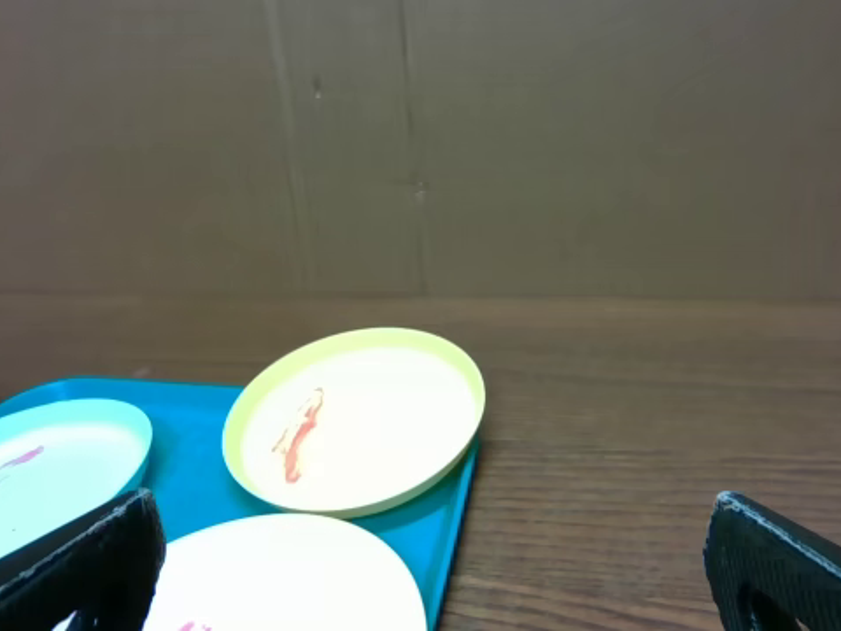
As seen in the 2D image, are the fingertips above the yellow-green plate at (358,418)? no
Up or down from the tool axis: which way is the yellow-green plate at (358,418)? down
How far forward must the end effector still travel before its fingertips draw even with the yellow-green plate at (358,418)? 0.279 meters
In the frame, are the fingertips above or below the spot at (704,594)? above
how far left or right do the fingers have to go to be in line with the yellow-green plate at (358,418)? 0.056 meters left
